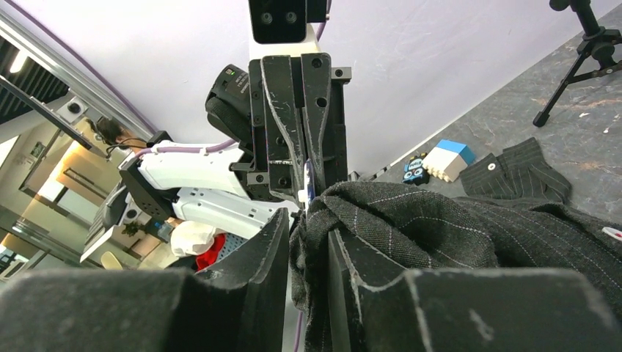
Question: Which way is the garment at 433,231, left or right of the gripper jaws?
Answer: right

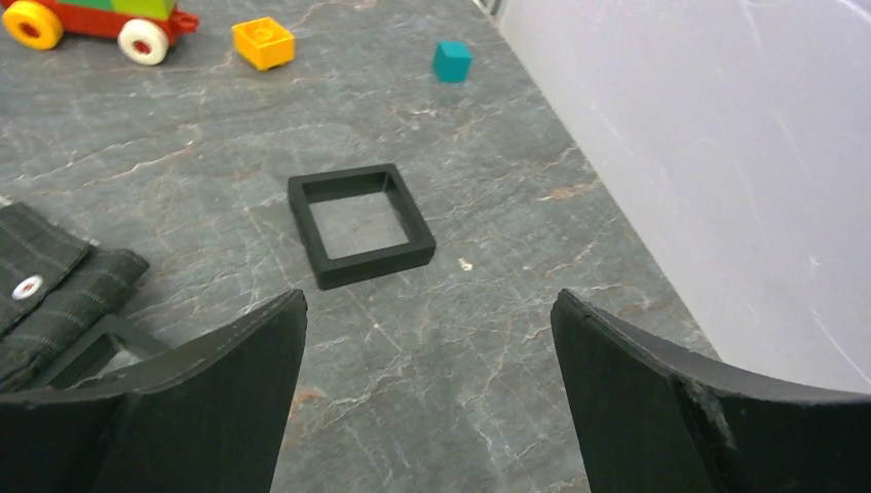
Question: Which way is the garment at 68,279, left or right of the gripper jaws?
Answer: left

